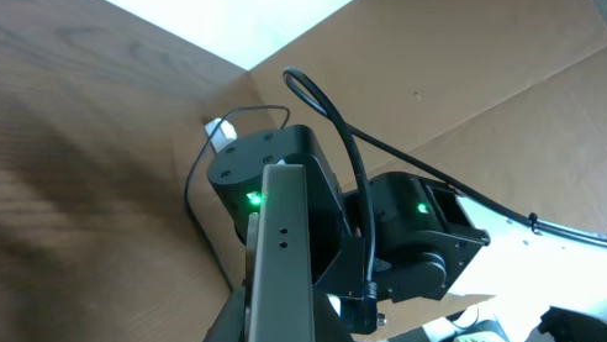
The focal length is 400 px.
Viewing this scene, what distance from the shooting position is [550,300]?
12.14 inches

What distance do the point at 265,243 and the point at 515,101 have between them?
3.279 feet

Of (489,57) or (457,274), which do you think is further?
(489,57)

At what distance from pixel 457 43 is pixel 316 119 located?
389 mm

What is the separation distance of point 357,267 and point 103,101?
15.35 inches

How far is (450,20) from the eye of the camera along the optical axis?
38.65 inches

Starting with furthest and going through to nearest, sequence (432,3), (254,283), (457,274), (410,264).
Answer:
(432,3), (457,274), (410,264), (254,283)

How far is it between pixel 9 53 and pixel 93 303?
0.842 feet

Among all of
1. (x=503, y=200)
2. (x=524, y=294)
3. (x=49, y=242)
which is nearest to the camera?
(x=524, y=294)

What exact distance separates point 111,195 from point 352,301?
0.293 m

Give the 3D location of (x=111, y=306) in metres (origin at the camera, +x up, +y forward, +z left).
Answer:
(-0.120, 0.347, 0.170)

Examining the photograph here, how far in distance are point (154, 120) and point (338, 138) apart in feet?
1.866

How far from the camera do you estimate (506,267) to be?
0.285 m

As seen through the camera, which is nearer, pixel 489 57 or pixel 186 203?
pixel 186 203

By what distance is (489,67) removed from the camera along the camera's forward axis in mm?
955

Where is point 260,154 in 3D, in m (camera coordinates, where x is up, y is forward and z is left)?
(0.010, 0.238, 0.026)

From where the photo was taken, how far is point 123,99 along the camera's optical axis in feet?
1.719

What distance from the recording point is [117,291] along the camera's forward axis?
1.186 ft

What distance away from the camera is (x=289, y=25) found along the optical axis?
1015mm

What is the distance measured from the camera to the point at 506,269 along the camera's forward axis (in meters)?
0.286

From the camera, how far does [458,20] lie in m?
0.978

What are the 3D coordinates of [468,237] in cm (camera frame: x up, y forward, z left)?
(-4.3, 26.3, -10.7)

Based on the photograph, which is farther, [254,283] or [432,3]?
[432,3]
